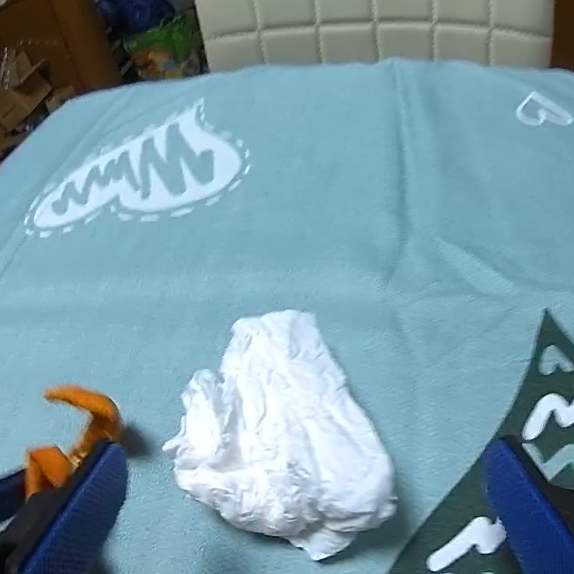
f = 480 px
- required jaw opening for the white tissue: 0.06 m
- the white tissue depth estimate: 0.14 m
